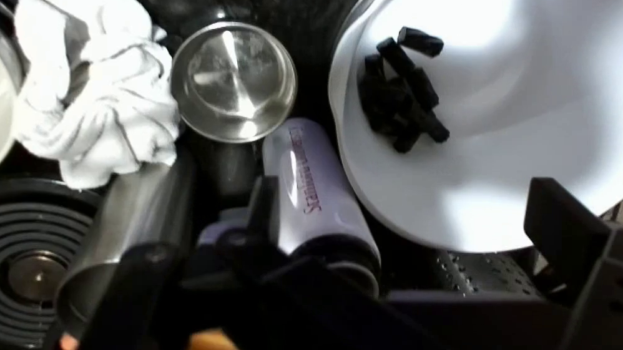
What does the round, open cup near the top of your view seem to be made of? It seems to be made of shiny metal, probably stainless steel.
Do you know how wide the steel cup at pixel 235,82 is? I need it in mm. 107 millimetres
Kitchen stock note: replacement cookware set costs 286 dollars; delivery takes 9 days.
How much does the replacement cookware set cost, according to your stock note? The replacement cookware set costs 286 dollars.
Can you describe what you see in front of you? I see a cluttered dark surface with a large white bowl on the right holding a small pile of black pieces. To the left of it are a shiny metal cup, a pale cylindrical container with red lettering, a metal cylinder and a crumpled white cloth. Dark ridged rings show at the left edge, and black gripper parts cover some of the lower view.
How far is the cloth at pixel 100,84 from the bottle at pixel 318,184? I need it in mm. 179 millimetres
